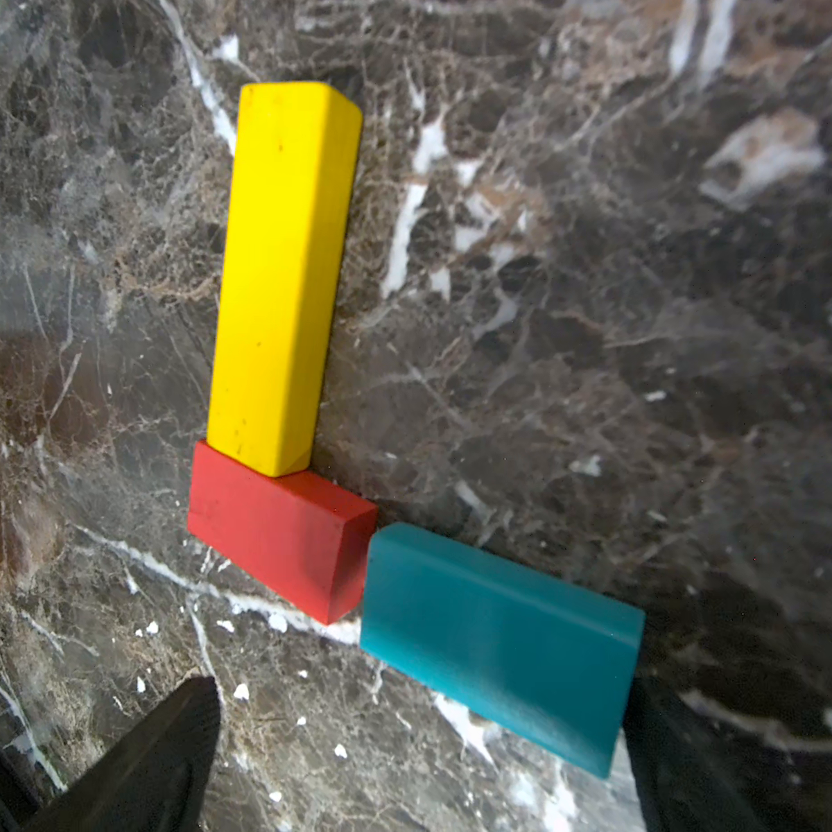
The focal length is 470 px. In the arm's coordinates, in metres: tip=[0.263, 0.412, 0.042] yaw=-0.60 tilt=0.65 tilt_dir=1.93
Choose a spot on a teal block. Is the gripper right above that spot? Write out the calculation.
Teal block: pixel (502, 643)
Spot straight below the gripper: (442, 671)
Error right in the image ≈ 0.013 m
Error up in the image ≈ 0.010 m
Image right, in the arm's axes = (cos(yaw), sin(yaw)) = (cos(-0.60), sin(-0.60)) = (0.825, -0.565)
Image up, in the arm's axes = (-sin(yaw), cos(yaw)) = (0.565, 0.825)
Move = error right × image right + error up × image up = 0.013 × (0.825, -0.565) + 0.010 × (0.565, 0.825) = (0.016, 0.001) m
Target = tip + move = (0.263, 0.412) + (0.016, 0.001) = (0.279, 0.413) m
Length of the move = √(0.016² + 0.001²) = 0.016 m
Lined up (within 0.02 m)? 0.016 < 0.02, so yes
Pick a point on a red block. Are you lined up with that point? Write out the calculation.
Red block: pixel (279, 527)
Spot straight below the gripper: (442, 671)
Error right in the image ≈ -0.051 m
Error up in the image ≈ 0.022 m
Image right, in the arm's axes = (cos(yaw), sin(yaw)) = (cos(-0.60), sin(-0.60)) = (0.825, -0.565)
Image up, in the arm's axes = (-sin(yaw), cos(yaw)) = (0.565, 0.825)
Move = error right × image right + error up × image up = -0.051 × (0.825, -0.565) + 0.022 × (0.565, 0.825) = (-0.030, 0.047) m
Target = tip + move = (0.263, 0.412) + (-0.030, 0.047) = (0.233, 0.459) m
Length of the move = √((-0.030)² + 0.047²) = 0.056 m
Lined up (within 0.02 m)? 0.056 ≥ 0.02, so no
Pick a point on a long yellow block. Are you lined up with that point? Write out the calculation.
Long yellow block: pixel (283, 275)
Spot straight below the gripper: (442, 671)
Error right in the image ≈ -0.046 m
Error up in the image ≈ 0.083 m
Image right, in the arm's axes = (cos(yaw), sin(yaw)) = (cos(-0.60), sin(-0.60)) = (0.825, -0.565)
Image up, in the arm's axes = (-sin(yaw), cos(yaw)) = (0.565, 0.825)
Move = error right × image right + error up × image up = -0.046 × (0.825, -0.565) + 0.083 × (0.565, 0.825) = (0.009, 0.094) m
Target = tip + move = (0.263, 0.412) + (0.009, 0.094) = (0.272, 0.506) m
Length of the move = √(0.009² + 0.094²) = 0.094 m
Lined up (within 0.02 m)? 0.094 ≥ 0.02, so no
